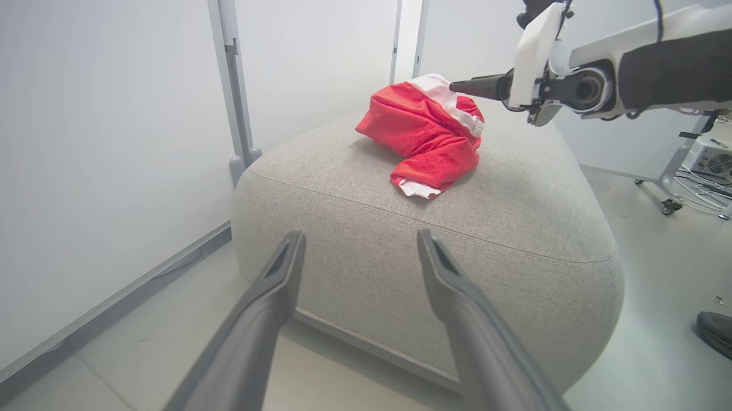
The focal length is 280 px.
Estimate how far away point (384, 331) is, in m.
0.400
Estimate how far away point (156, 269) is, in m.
0.597
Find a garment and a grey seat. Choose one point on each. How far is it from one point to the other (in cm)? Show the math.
Garment: pixel (422, 131), depth ~ 36.2 cm
Grey seat: pixel (514, 228), depth ~ 31.2 cm
Offset across the image ~ 15.6 cm
Depth offset = 36.2 - 31.2 = 5.0 cm
Distance = sqrt(offset across the image**2 + depth offset**2) = sqrt(15.6**2 + 5.0**2) = 16.4 cm
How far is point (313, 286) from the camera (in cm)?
41.7
